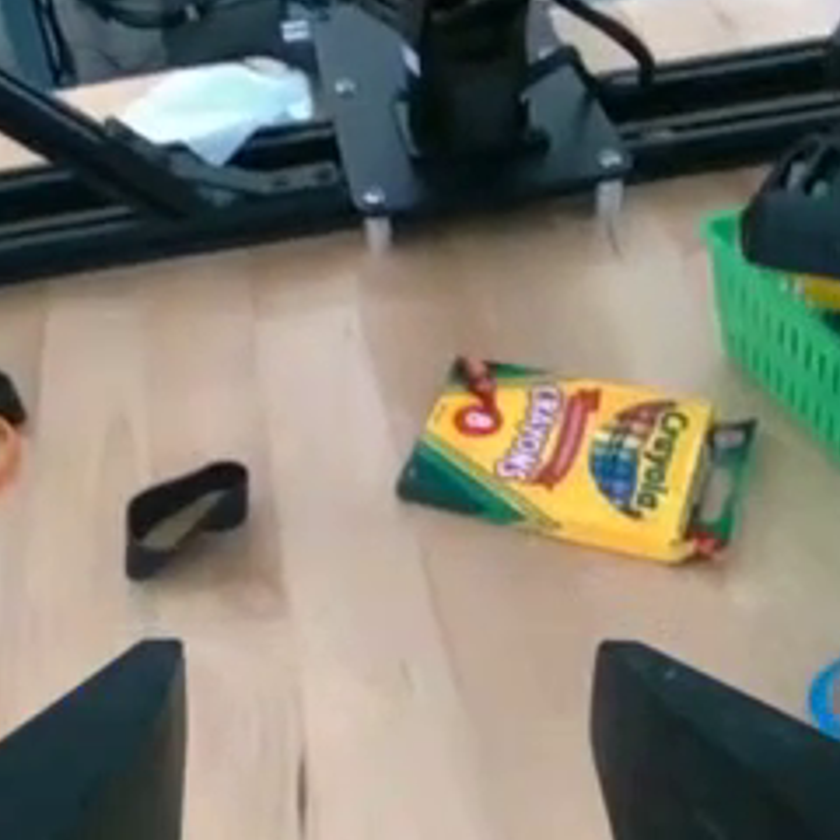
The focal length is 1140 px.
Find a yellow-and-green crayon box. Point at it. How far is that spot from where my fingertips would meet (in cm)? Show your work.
Where the fingertips would meet: pixel (406, 692), depth ≈ 10.9 cm
Yellow-and-green crayon box: pixel (568, 456), depth ≈ 40.3 cm
Ahead = object depth - fingertip depth = 40.3 - 10.9 = 29.4 cm
Right of the fingertips ≈ 8.6 cm
Down from the fingertips ≈ -3.3 cm
Distance = √(ahead² + right² + down²) = √(29.4² + 8.6² + (-3.3)²) = 30.8 cm
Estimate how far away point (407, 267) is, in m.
0.511
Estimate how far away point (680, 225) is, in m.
0.506
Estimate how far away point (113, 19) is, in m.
2.257
